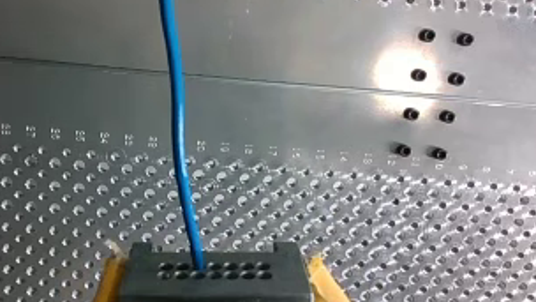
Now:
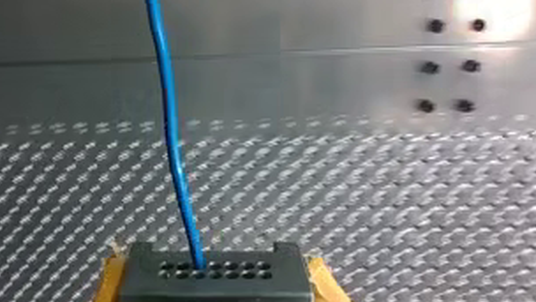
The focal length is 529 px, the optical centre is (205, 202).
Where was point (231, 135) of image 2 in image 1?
[215, 157]
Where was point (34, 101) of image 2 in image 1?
[11, 100]
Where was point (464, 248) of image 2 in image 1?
[426, 290]
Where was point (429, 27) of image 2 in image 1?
[413, 75]
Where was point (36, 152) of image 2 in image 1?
[4, 154]
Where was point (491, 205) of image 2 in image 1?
[453, 250]
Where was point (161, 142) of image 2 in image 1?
[142, 155]
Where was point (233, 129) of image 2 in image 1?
[218, 152]
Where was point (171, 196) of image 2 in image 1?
[149, 212]
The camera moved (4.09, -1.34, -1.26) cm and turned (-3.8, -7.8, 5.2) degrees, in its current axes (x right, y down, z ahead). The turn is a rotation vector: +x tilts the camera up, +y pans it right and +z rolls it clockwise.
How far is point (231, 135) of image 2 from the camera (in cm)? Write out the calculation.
Match in image 1: (215, 157)
Lens distortion: small
Corrected for the turn = (215, 157) rotated by (3.8, 7.8, -5.2) degrees = (282, 117)
Disparity in x = 282 - 231 = 51 px
Pixels from centre = 282 - 205 = 77 px
Depth = (focal length × move right - pixels from centre × move ahead) / disparity = (529 × 4.09 - 77 × (-1.26)) / 51 = (2163.61 - (-97.02)) / 51 = 2260.63 / 51 = 44.3 cm
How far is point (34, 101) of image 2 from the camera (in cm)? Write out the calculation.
Match in image 1: (11, 100)
Lens distortion: small
Corrected for the turn = (11, 100) rotated by (3.8, 7.8, -5.2) degrees = (78, 82)
Disparity in x = 78 - 34 = 44 px
Pixels from centre = 78 - 205 = -127 px
Depth = (focal length × move right - pixels from centre × move ahead) / disparity = (529 × 4.09 - (-127) × (-1.26)) / 44 = (2163.61 - 160.02) / 44 = 2003.59 / 44 = 45.5 cm
